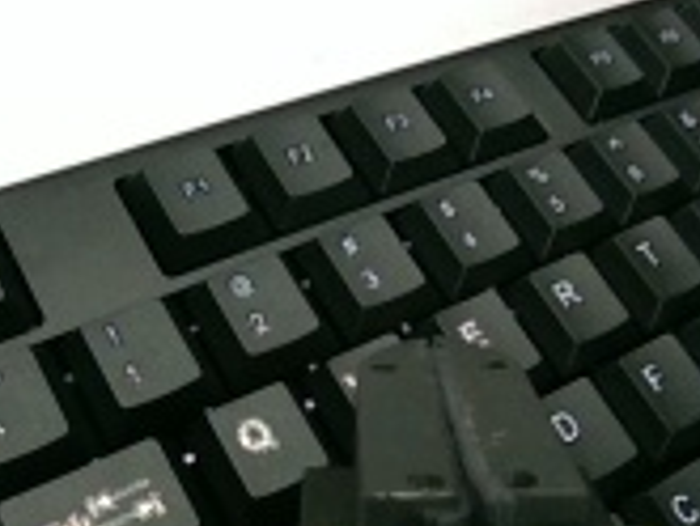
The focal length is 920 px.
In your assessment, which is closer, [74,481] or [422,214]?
[74,481]

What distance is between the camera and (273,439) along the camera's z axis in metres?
0.123

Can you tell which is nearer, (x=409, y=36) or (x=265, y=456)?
(x=265, y=456)

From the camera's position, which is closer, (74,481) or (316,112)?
(74,481)

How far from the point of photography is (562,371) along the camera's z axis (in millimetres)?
143

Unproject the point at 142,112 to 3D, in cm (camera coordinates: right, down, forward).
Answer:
(-4.0, -2.8, 18.0)

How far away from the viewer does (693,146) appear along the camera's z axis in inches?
6.79

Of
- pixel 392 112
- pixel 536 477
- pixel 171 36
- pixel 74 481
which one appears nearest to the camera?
pixel 536 477

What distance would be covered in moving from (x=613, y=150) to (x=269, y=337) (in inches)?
2.96

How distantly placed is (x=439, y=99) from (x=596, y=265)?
4.0 centimetres

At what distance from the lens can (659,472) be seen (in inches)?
5.53

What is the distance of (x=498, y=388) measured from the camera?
0.308 feet

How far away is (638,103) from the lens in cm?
18.1

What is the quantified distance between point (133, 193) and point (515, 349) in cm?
6.3

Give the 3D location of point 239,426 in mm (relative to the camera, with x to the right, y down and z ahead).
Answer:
(-15, 22, 123)

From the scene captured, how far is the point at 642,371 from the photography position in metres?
0.142

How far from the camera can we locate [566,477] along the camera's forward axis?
78 millimetres

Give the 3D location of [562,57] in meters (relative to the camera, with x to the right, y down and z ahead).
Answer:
(0.041, -0.039, 0.180)

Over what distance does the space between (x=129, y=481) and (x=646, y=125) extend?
11.7 cm

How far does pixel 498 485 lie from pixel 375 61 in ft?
0.457

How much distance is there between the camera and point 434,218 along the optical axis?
15.0cm

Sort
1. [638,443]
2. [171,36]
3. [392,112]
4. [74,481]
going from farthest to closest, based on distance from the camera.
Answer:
[171,36], [392,112], [638,443], [74,481]
